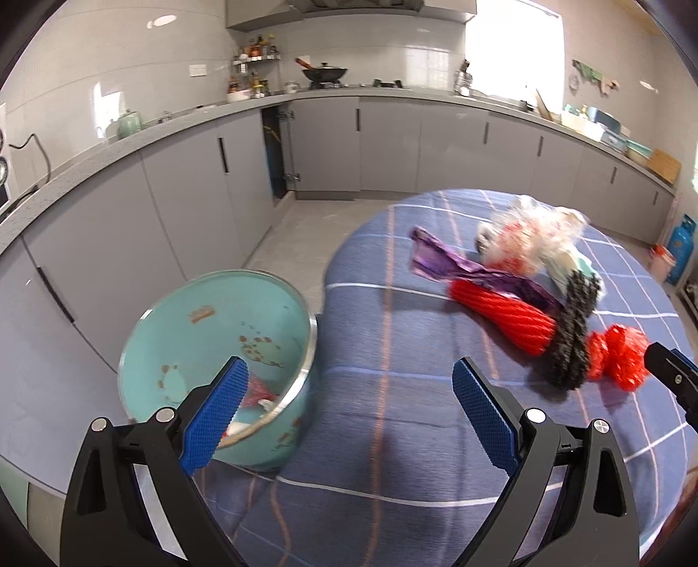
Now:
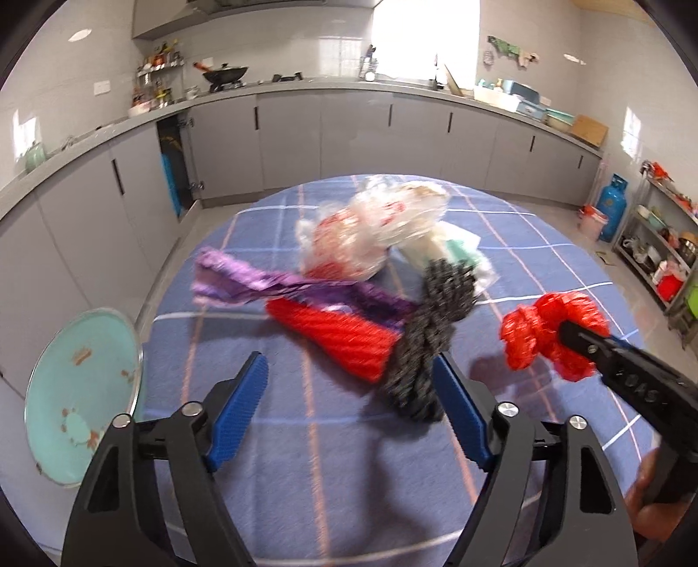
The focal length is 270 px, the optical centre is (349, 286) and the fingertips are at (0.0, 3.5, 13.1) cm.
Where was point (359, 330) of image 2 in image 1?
[535, 315]
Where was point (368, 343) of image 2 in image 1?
[539, 324]
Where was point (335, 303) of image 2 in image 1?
[509, 292]
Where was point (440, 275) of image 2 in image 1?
[580, 282]
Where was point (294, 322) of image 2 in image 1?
[480, 302]
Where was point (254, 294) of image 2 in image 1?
[459, 273]
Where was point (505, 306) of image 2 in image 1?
[606, 318]
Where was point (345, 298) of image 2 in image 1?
[514, 290]
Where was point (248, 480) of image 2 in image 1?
[454, 427]
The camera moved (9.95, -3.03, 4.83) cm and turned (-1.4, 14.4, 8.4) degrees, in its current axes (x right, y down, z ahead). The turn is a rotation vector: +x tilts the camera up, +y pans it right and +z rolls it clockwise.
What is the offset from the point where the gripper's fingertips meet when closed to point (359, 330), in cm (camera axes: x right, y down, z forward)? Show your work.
Same point in image 1: (535, 315)
Lens distortion: too large to triangulate
Estimated depth ≈ 17.7 cm
Right of the camera = (x − centre x) × depth ÷ focal length = (359 − 349) × 17.7 ÷ 270 = 0.7 cm
Down from the camera = (y − centre y) × depth ÷ focal length = (330 − 286) × 17.7 ÷ 270 = 2.9 cm
Offset = (right, down, depth) − fingertips = (0.7, 2.9, 17.7) − (0.0, 3.5, 13.1) = (0.7, -0.6, 4.6) cm
Between the fingers? no
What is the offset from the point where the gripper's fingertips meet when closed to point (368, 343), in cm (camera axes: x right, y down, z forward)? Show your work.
Same point in image 1: (539, 324)
Lens distortion: too large to triangulate
Estimated depth ≈ 17.1 cm
Right of the camera = (x − centre x) × depth ÷ focal length = (368 − 349) × 17.1 ÷ 270 = 1.2 cm
Down from the camera = (y − centre y) × depth ÷ focal length = (343 − 286) × 17.1 ÷ 270 = 3.6 cm
Offset = (right, down, depth) − fingertips = (1.2, 3.6, 17.1) − (0.0, 3.5, 13.1) = (1.2, 0.1, 4.0) cm
Between the fingers? no
